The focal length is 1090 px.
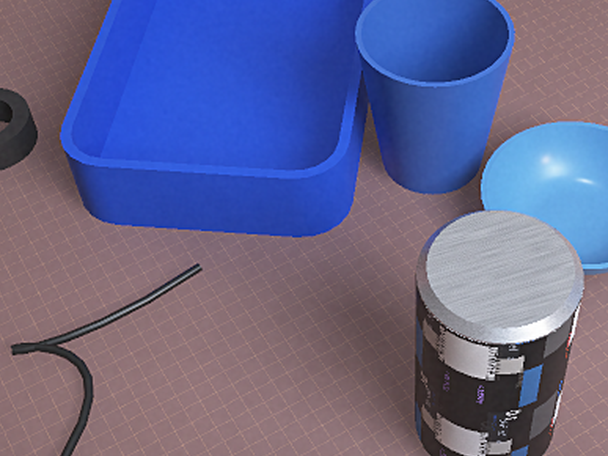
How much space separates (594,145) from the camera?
59.7 centimetres

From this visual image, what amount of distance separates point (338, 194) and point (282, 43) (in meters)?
0.153

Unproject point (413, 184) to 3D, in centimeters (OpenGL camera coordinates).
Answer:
(6.1, 2.4, -60.7)

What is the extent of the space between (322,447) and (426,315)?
12.2 cm

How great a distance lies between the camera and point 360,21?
1.858 feet

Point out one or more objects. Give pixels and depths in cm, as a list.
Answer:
- cup (434, 49): 60.8 cm
- bowl (586, 191): 59.9 cm
- tray (230, 71): 68.3 cm

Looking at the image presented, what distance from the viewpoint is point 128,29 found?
0.678 meters

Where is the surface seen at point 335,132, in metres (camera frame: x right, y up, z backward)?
(0.019, 0.056, -0.643)

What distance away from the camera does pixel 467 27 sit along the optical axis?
0.591 metres

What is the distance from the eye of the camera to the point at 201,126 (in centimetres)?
65.4

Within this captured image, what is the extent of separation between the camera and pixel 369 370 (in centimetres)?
54.0

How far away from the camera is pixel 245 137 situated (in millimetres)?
645

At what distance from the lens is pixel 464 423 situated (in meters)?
0.458
